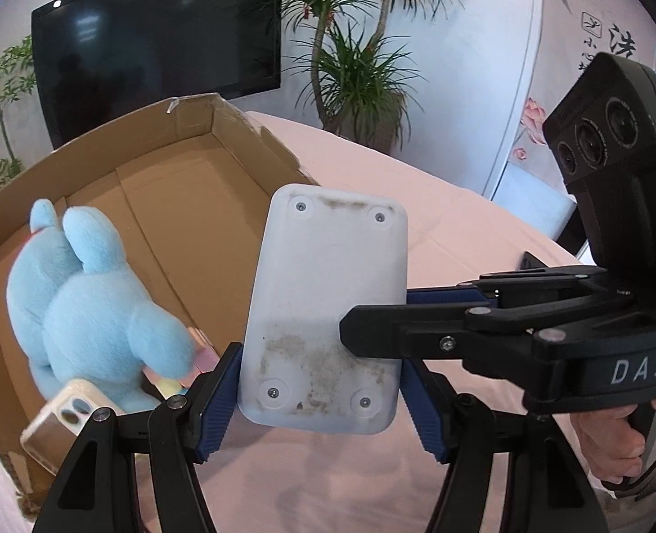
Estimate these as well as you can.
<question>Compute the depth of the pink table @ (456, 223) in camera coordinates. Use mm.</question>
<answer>369</answer>
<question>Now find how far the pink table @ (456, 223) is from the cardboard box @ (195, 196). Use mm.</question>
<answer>338</answer>
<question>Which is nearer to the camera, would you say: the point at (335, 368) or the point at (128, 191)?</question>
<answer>point at (335, 368)</answer>
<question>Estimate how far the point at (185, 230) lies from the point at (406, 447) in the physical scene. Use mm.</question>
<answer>253</answer>
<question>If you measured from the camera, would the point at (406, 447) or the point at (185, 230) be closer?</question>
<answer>point at (406, 447)</answer>
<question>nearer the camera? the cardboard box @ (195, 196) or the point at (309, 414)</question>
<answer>point at (309, 414)</answer>
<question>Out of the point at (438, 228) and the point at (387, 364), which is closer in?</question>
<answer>point at (387, 364)</answer>
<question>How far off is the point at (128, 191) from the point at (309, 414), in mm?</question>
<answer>269</answer>
